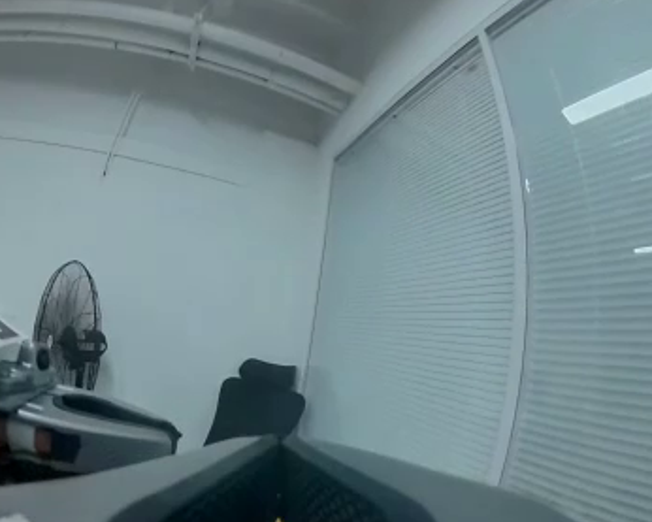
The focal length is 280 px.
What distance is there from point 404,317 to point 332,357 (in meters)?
0.48

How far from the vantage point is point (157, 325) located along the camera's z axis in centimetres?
139.6

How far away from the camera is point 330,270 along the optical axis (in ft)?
5.06

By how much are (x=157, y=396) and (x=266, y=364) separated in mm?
674

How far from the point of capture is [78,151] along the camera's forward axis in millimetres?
1322

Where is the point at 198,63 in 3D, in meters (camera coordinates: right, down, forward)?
(-0.697, -1.190, 1.418)

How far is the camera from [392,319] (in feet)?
3.40

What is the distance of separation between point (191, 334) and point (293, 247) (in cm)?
84.6

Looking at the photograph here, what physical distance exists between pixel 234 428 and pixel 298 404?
1.255 ft

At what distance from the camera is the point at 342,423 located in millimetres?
1106

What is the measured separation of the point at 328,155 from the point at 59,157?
172.7cm

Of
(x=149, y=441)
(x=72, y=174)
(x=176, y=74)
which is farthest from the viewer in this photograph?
(x=176, y=74)

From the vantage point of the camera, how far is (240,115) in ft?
6.15

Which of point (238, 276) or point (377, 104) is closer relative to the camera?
point (377, 104)

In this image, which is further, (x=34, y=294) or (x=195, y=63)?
(x=195, y=63)

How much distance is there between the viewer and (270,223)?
1.82 metres

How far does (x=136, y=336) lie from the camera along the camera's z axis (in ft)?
4.36

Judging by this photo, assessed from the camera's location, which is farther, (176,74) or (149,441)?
(176,74)

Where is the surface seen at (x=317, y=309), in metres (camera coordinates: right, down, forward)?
(-0.044, 0.271, 1.559)

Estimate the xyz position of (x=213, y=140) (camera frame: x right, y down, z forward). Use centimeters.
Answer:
(-72.0, -82.2, 175.0)

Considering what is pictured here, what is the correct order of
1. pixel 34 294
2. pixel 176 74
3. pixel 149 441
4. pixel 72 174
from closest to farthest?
pixel 149 441 → pixel 34 294 → pixel 72 174 → pixel 176 74

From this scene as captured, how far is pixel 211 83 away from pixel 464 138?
1782 millimetres

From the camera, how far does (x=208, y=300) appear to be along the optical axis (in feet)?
5.10
